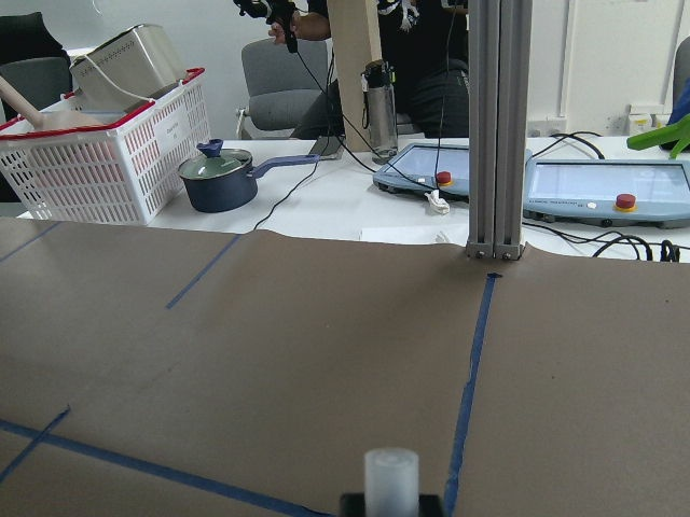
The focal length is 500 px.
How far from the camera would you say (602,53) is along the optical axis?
2.109 metres

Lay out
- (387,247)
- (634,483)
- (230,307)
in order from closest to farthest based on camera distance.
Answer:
(634,483) < (230,307) < (387,247)

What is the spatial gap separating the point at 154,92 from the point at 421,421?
1.093 m

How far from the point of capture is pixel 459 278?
62.6cm

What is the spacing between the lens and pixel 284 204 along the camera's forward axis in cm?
111.0

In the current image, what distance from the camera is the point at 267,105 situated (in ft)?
8.066

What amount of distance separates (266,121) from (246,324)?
203.8 cm

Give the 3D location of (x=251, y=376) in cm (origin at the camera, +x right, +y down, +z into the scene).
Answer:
(-10.1, 12.8, 53.3)

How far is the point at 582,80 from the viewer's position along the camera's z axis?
2186 mm

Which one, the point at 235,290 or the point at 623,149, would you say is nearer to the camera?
the point at 235,290

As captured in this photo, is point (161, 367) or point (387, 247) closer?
point (161, 367)

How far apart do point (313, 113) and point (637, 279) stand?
47.05 inches

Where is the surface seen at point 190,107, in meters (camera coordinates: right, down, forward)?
(-0.402, -0.386, 1.283)

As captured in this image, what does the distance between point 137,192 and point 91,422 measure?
0.651 metres

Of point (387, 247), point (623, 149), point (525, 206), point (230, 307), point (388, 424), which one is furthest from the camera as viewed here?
point (623, 149)

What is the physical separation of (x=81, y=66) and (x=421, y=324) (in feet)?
3.693

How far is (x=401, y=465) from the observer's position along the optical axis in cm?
14.0

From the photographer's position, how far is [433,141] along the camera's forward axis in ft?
3.999

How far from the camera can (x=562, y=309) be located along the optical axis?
552mm

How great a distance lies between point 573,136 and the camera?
117.7cm

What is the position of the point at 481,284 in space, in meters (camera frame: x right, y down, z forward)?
(0.165, 0.034, 0.610)

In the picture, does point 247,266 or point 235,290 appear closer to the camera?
point 235,290

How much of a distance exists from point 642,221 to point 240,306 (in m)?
0.664
